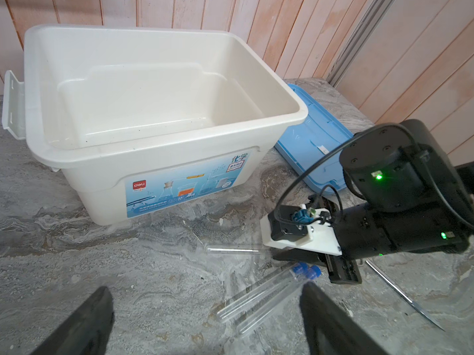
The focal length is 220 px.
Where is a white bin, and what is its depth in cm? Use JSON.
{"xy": [158, 113], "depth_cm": 45.7}
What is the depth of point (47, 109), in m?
0.230
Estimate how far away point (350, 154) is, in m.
0.232
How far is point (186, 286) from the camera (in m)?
0.303
